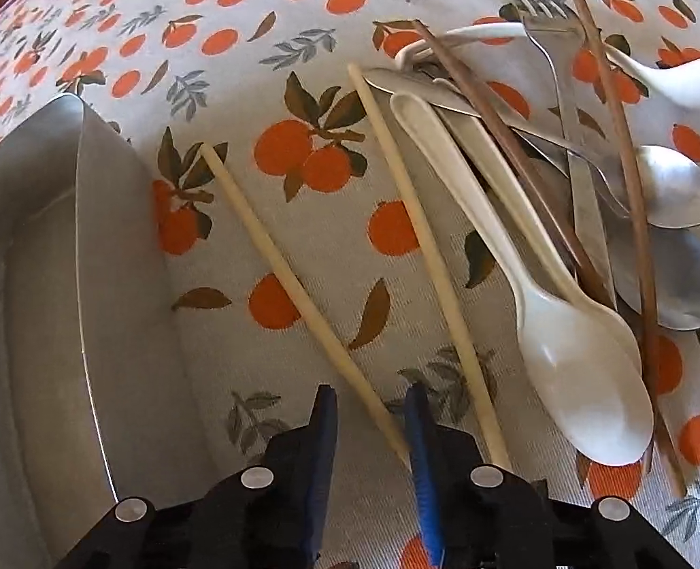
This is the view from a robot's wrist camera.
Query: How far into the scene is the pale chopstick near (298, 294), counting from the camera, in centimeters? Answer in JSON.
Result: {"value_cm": 14.4}
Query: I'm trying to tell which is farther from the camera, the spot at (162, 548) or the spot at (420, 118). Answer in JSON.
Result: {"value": "spot at (420, 118)"}
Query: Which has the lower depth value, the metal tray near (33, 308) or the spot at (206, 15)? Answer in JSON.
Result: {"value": "metal tray near (33, 308)"}
